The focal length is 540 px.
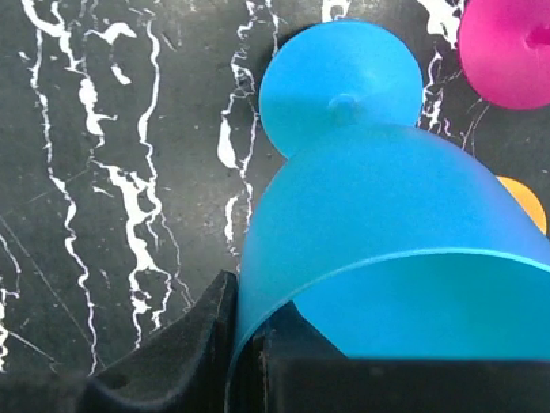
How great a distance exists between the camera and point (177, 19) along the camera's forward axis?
0.262 m

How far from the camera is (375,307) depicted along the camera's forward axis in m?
0.163

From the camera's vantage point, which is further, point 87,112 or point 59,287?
point 59,287

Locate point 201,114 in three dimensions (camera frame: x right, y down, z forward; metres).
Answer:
(-0.038, -0.047, 0.278)

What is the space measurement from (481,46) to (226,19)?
129 millimetres

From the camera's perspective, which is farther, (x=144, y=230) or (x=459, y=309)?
(x=144, y=230)

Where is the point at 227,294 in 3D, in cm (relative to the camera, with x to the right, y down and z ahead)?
(-1.1, 2.0, 12.2)

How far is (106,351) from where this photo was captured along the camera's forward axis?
0.323 metres

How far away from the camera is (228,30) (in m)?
0.265

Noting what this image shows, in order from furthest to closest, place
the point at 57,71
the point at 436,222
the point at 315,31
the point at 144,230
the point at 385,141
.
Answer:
the point at 144,230 → the point at 57,71 → the point at 315,31 → the point at 385,141 → the point at 436,222

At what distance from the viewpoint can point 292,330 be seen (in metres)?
0.097

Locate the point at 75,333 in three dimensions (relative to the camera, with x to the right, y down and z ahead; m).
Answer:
(-0.120, 0.076, 0.318)

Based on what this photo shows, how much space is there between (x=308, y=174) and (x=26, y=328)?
0.257 m

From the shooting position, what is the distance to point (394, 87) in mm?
239

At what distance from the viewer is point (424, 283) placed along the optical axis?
0.530 feet

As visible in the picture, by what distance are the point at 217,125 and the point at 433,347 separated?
0.171 metres

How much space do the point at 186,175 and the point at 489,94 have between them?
0.165 m

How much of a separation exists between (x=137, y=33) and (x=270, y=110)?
79mm

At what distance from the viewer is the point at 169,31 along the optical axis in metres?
0.264

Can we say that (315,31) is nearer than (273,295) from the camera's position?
No

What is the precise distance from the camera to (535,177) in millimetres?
298

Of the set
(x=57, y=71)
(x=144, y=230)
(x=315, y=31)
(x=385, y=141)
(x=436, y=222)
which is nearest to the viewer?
(x=436, y=222)

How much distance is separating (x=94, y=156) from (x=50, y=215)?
0.141 ft
